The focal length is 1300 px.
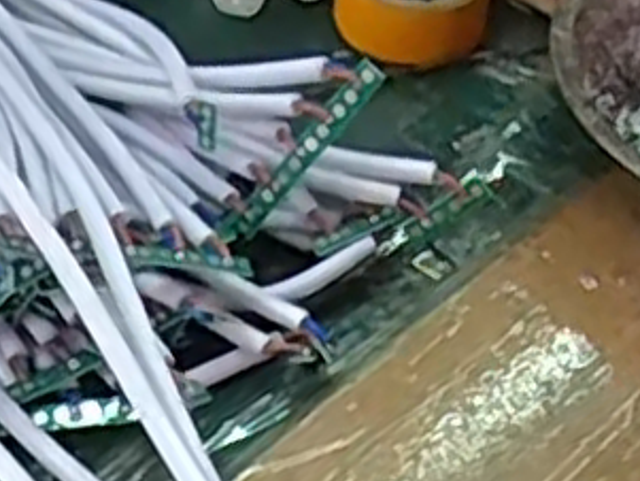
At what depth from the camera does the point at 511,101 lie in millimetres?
431

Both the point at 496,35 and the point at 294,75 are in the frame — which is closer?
the point at 294,75

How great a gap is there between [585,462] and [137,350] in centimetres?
12.2

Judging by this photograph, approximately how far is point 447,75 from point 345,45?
0.037 meters

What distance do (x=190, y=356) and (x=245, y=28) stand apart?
144mm

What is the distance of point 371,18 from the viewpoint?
1.438 ft

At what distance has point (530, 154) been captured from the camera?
1.362 ft

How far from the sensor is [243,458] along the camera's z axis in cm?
33.8

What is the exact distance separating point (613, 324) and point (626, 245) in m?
0.031

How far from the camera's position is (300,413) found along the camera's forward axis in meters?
0.346

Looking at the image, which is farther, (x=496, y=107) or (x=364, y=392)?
(x=496, y=107)

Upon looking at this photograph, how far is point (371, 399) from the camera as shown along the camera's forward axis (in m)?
0.347

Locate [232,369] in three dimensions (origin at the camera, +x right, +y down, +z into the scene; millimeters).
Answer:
(-24, 35, 350)

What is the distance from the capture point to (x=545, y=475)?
33.2cm

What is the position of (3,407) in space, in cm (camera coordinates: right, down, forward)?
(-8.1, 4.3, 33.1)

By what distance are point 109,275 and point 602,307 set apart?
14.4cm

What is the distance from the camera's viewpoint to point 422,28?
17.03 inches

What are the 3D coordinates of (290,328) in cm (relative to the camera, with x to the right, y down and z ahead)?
(-0.8, 2.4, 34.9)

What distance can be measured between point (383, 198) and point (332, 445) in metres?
0.073

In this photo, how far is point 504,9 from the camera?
461 millimetres

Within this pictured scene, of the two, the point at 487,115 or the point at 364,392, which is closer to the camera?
the point at 364,392
